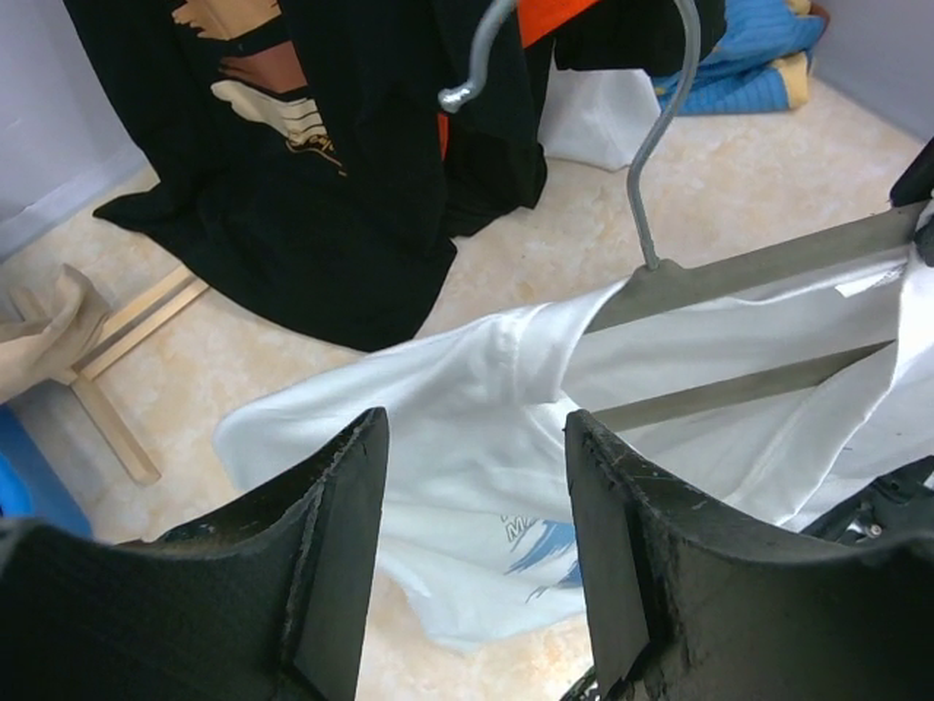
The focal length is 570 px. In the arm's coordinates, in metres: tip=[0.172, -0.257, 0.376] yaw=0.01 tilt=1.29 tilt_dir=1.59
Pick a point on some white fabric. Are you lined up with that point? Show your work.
White fabric: at (477, 397)
Spot straight below the gripper: (491, 474)
Offset right in the image ≈ -0.003 m
Offset up in the image ≈ 0.016 m
Image right, in the arm's axes = (cos(yaw), sin(yaw)) = (cos(0.01), sin(0.01)) = (1.000, 0.010)
Image up, in the arm's axes = (-sin(yaw), cos(yaw)) = (-0.010, 1.000)
Move = offset right × image right + offset up × image up = -0.003 × (1.000, 0.010) + 0.016 × (-0.010, 1.000) = (-0.003, 0.016) m
New position = tip + move = (0.172, -0.257) + (-0.003, 0.016) = (0.169, -0.241) m
Length of the move = √((-0.003)² + 0.016²) = 0.016 m
Lined up (within 0.02 m)? 0.016 < 0.02, so yes
